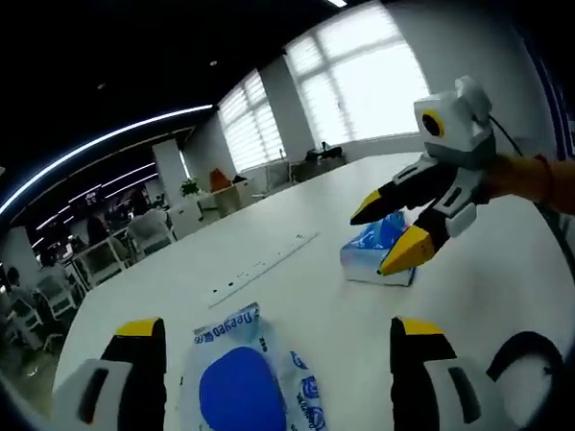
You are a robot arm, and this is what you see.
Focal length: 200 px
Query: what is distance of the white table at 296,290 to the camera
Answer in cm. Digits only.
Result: 29.6
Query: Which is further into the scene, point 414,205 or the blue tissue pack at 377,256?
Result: blue tissue pack at 377,256
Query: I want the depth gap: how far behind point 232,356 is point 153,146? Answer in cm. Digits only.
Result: 407.5
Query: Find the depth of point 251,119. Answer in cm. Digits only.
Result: 348.3
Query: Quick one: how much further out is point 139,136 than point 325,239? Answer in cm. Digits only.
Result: 314.1
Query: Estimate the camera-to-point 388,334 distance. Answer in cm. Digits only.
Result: 16.9
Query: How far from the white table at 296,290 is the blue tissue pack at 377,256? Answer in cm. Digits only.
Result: 13.3
